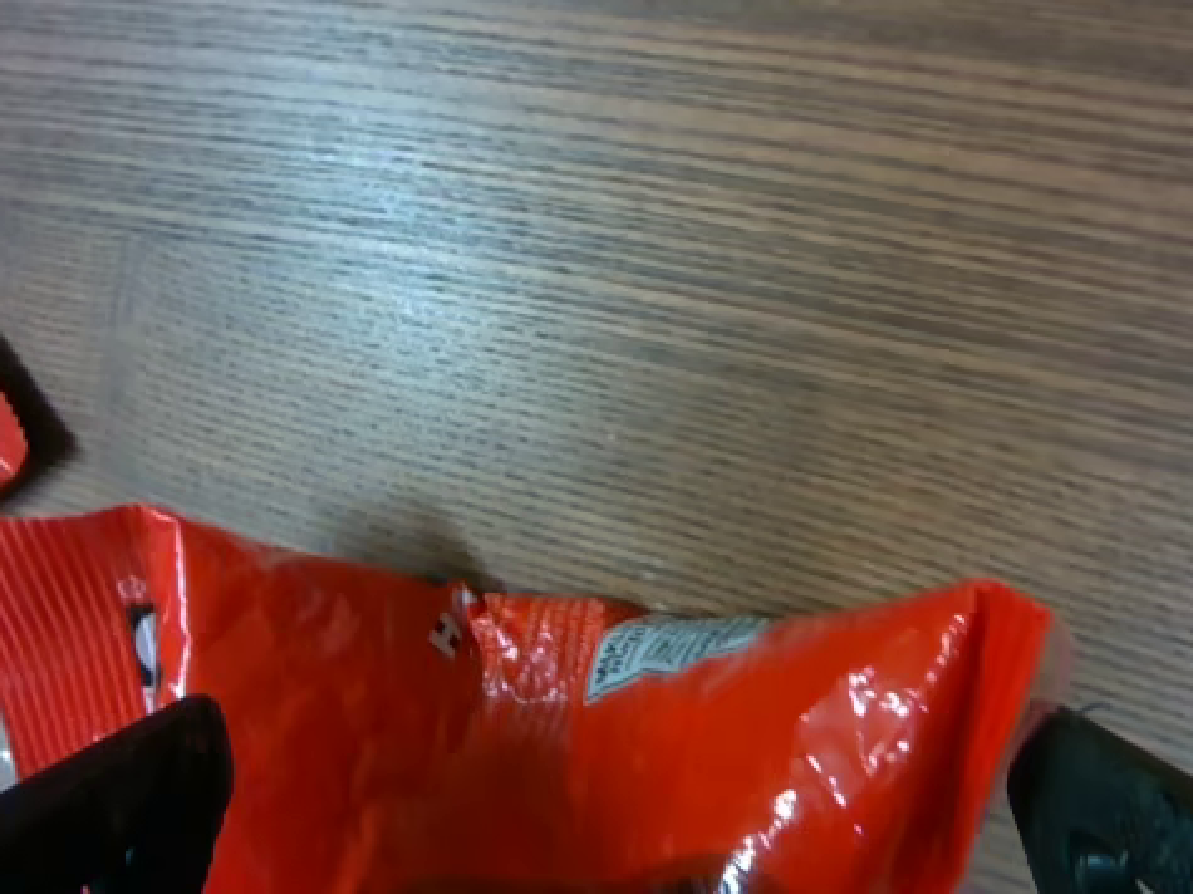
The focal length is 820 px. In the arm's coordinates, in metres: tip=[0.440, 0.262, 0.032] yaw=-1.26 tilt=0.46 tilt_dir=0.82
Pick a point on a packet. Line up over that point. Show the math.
Packet: pixel (496, 742)
Going straight down, the gripper lands at: (638, 706)
Offset right in the image ≈ -0.025 m
Offset up in the image ≈ -0.011 m
Image right, in the arm's axes = (cos(yaw), sin(yaw)) = (cos(-1.26), sin(-1.26)) = (0.306, -0.952)
Image up, in the arm's axes = (-sin(yaw), cos(yaw)) = (0.952, 0.306)
Move = offset right × image right + offset up × image up = -0.025 × (0.306, -0.952) + (-0.011) × (0.952, 0.306) = (-0.018, 0.020) m
Goal = tip + move = (0.440, 0.262) + (-0.018, 0.020) = (0.422, 0.282) m
Length of the move = √((-0.018)² + 0.020²) = 0.027 m
Lined up already (within 0.02 m)? 0.027 ≥ 0.02, so no
